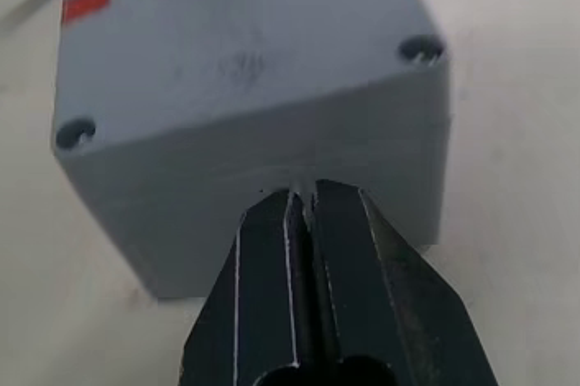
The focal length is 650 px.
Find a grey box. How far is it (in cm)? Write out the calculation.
Pixel: (253, 50)
Endpoints: (52, 129), (442, 41)
Size in pixels = sqrt((442 - 52)^2 + (129 - 41)^2) = 400 px
Physical size ≈ 6.2 cm
Depth = focal length * physical size / size in pixels = 650 * 6.2 / 400 = 10.1 cm
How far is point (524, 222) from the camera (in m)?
0.140
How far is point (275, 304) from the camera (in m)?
0.073
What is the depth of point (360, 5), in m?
0.108
